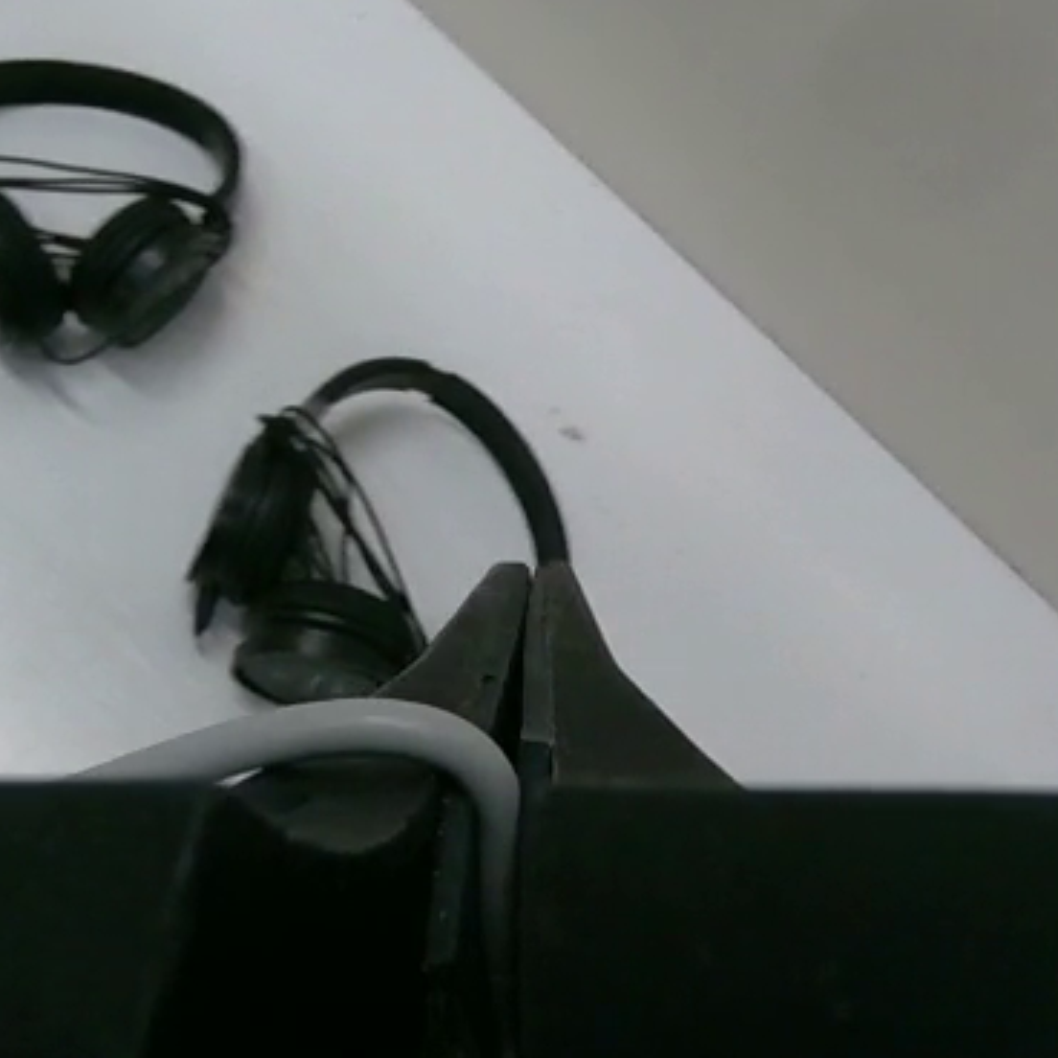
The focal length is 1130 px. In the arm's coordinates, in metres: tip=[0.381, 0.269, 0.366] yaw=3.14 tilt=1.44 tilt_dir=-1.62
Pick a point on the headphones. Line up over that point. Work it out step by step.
Headphones: at (15, 277)
Where the gripper would land: (258, 946)
Error right in the image ~ -0.140 m
Error up in the image ~ 0.239 m
Image right, in the arm's axes = (cos(yaw), sin(yaw)) = (cos(3.14), sin(3.14)) = (-1.000, 0.002)
Image up, in the arm's axes = (-sin(yaw), cos(yaw)) = (-0.002, -1.000)
Move = error right * image right + error up * image up = -0.140 * (-1.000, 0.002) + 0.239 * (-0.002, -1.000) = (0.140, -0.239) m
New position = tip + move = (0.381, 0.269) + (0.140, -0.239) = (0.521, 0.030) m
Distance to move = sqrt(0.140**2 + (-0.239)**2) = 0.277 m
Lined up already (within 0.02 m)? 0.277 >= 0.02, so no
